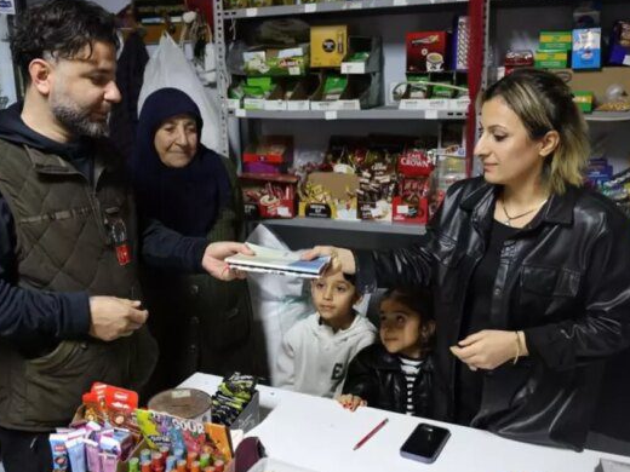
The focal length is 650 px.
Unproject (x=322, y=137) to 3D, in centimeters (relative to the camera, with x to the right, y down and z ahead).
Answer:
(4, -50, 328)

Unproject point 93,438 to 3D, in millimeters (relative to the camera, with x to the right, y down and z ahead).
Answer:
(-454, 417, 1306)

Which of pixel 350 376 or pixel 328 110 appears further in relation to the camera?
pixel 328 110

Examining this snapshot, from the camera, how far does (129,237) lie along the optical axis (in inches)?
74.0

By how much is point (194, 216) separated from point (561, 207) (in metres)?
1.44

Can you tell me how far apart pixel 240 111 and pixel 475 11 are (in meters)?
1.10

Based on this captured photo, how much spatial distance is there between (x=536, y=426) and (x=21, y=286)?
141 cm

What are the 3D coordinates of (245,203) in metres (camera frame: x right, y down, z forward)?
(-0.33, -0.15, 3.03)

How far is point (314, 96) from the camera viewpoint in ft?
9.48

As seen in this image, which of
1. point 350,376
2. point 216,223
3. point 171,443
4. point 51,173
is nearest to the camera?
point 171,443

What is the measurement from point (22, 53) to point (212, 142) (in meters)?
1.50

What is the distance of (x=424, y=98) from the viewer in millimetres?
2741

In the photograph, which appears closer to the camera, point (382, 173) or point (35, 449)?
point (35, 449)

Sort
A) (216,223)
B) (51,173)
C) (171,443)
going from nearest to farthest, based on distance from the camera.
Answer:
(171,443) → (51,173) → (216,223)

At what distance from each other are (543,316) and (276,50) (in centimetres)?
174

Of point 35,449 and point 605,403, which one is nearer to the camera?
point 35,449

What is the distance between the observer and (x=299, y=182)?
3.04 m

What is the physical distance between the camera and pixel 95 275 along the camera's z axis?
1722mm

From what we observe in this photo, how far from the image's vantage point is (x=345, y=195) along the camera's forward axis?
293cm

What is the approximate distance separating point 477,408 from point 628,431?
0.64m

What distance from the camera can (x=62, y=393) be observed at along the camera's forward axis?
1.68 m

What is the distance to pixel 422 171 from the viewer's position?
9.31 feet

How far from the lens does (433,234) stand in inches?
82.8
